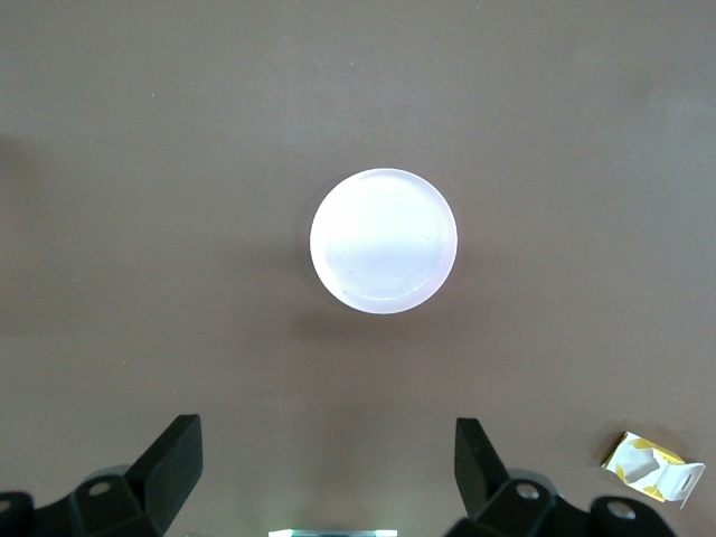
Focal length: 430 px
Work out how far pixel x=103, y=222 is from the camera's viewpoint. 21.4in
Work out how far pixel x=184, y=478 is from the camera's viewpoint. 5.4in
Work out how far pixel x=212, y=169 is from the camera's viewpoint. 21.1in
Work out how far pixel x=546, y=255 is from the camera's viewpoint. 22.6in
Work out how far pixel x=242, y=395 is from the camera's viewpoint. 23.8in
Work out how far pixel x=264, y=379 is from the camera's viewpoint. 23.6in
